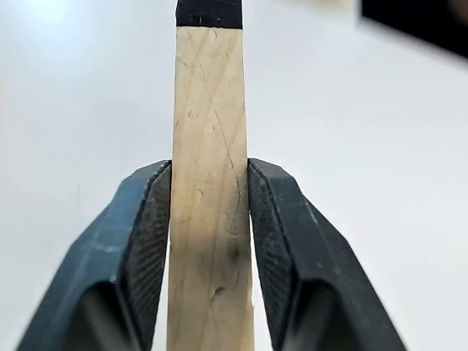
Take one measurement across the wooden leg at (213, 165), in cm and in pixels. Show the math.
Real size ~ 2.8 cm
Endpoints: (172, 165), (247, 165)
Size in pixels = 247 - 172 = 75 px
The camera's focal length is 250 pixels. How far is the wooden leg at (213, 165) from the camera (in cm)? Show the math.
Depth = focal length * real size / size in pixels = 250 * 2.8 / 75 = 9.3 cm
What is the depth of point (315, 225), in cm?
6.2
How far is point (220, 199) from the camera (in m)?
0.093
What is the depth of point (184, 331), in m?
0.085
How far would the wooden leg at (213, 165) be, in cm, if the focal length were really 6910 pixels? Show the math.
Depth = focal length * real size / size in pixels = 6910 * 2.8 / 75 = 258.0 cm
